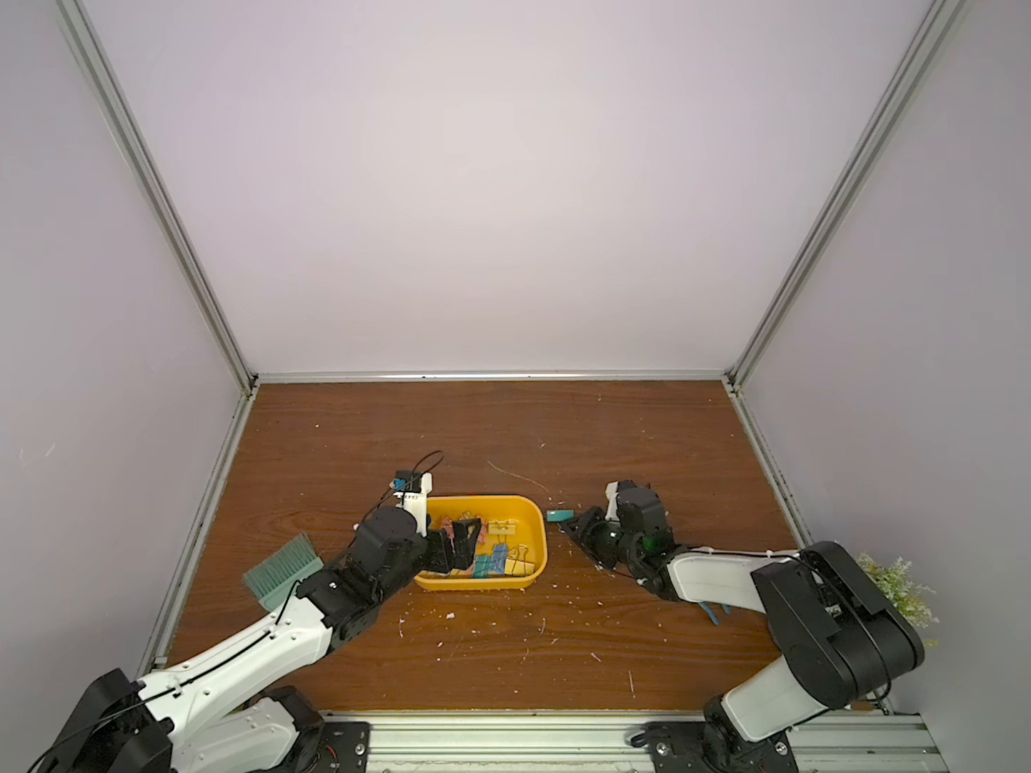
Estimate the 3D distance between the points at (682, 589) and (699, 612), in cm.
25.7
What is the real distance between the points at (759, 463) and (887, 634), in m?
0.692
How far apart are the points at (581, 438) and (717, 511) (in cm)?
30.1
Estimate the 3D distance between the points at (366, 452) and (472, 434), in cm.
23.3
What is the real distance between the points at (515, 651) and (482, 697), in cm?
8.7
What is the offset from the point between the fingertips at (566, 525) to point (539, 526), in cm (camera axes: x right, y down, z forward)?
-5.4, -0.5, -3.7
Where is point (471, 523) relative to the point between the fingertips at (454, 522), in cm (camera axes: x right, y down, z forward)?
2.6, -1.1, -6.2
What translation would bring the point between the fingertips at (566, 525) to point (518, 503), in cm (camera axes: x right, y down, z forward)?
-8.9, -4.2, -0.9
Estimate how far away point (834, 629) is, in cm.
46.3
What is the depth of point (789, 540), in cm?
97.7
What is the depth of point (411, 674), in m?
0.819
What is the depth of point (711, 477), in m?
1.094
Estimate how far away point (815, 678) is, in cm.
46.2
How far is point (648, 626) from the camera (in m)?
0.863
